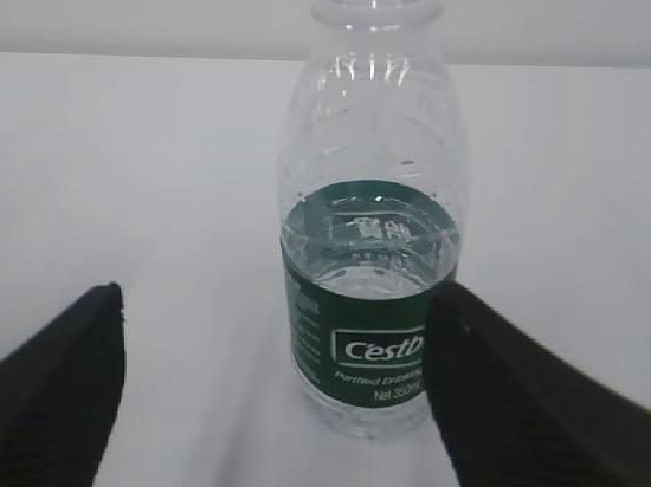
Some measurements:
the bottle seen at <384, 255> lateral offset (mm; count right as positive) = 34
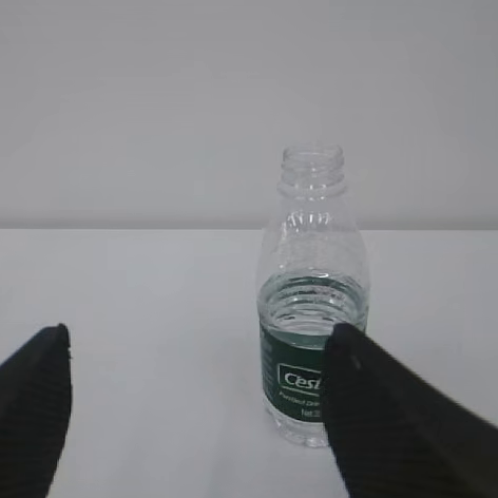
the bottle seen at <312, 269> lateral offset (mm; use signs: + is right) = 65
